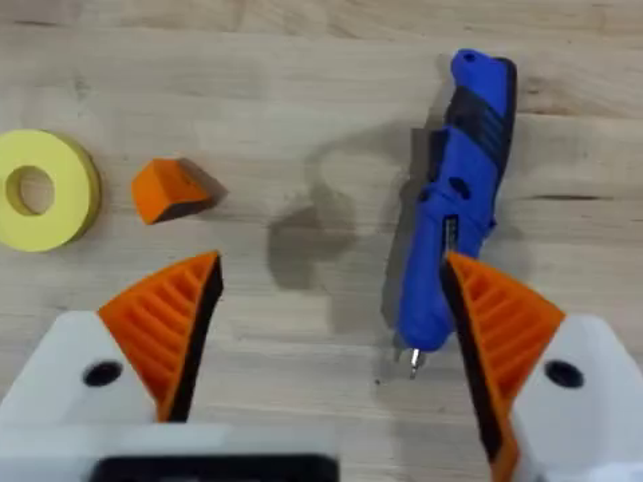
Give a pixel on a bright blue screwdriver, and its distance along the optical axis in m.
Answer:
(458, 201), 0.321 m

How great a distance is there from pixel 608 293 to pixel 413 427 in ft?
0.594

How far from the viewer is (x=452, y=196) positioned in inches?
12.68

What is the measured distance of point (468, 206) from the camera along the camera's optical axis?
0.322 metres

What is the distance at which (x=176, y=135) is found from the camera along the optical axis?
0.360 m

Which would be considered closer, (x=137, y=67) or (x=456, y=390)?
(x=137, y=67)

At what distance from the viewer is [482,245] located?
367 mm

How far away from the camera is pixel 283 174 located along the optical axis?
1.188ft

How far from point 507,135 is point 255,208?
0.600 ft

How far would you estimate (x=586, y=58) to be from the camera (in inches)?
13.60

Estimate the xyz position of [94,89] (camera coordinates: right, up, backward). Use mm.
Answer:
(-167, 112, -356)

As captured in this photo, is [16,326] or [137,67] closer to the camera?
[137,67]

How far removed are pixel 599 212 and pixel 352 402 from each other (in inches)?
9.25

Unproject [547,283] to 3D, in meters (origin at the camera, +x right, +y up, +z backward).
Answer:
(0.170, -0.032, -0.370)

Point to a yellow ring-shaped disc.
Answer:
[35, 189]

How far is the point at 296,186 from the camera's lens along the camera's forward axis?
363 millimetres

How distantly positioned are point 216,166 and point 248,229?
5.2 cm

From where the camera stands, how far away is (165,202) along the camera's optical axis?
0.277 m

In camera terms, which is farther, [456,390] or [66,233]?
[456,390]
